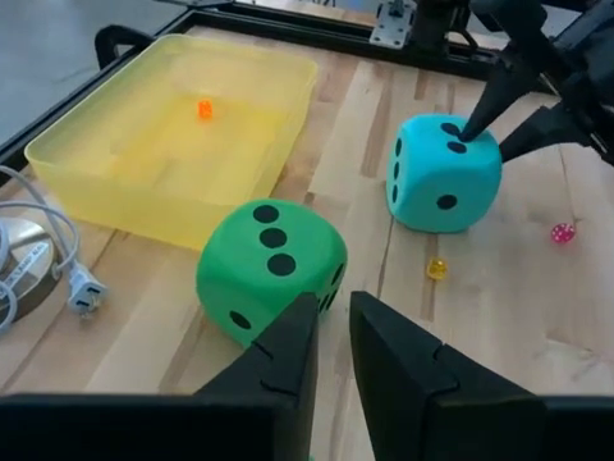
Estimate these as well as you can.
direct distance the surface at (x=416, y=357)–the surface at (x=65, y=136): 37 cm
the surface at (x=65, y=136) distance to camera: 35 cm
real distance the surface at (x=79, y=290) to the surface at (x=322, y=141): 29 cm
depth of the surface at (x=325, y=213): 39 cm
